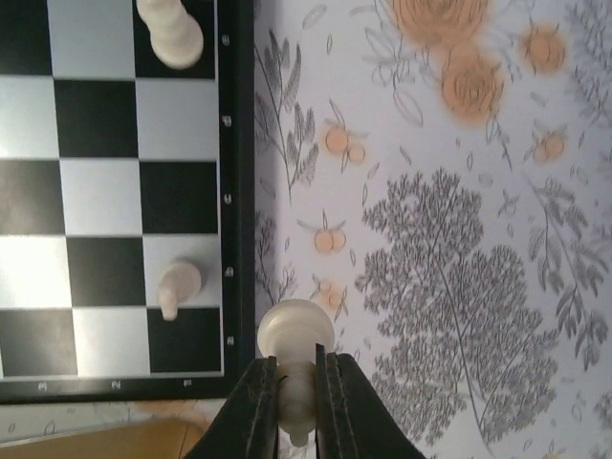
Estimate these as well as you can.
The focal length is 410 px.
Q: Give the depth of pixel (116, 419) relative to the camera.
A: Pixel (116, 419) sits about 19.9 centimeters away.
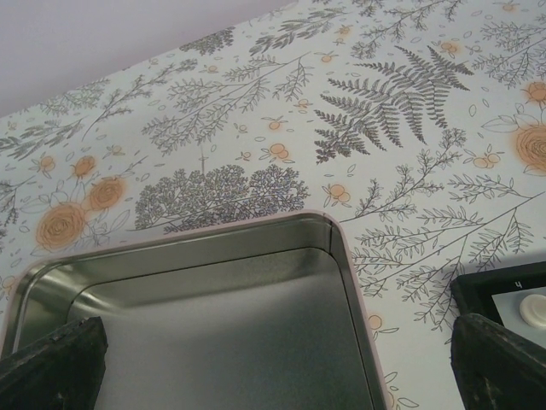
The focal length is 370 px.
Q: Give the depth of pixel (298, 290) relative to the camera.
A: Pixel (298, 290) sits about 23.5 centimeters away.
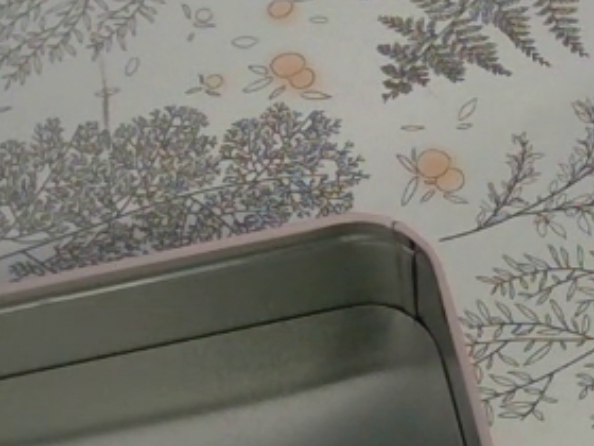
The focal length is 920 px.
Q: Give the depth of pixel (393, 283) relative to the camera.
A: Pixel (393, 283) sits about 23.1 centimeters away.
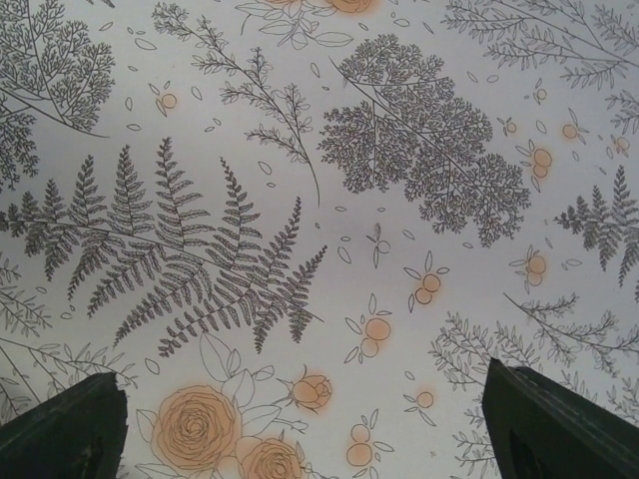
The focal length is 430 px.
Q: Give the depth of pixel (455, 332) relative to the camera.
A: Pixel (455, 332) sits about 22.3 centimeters away.
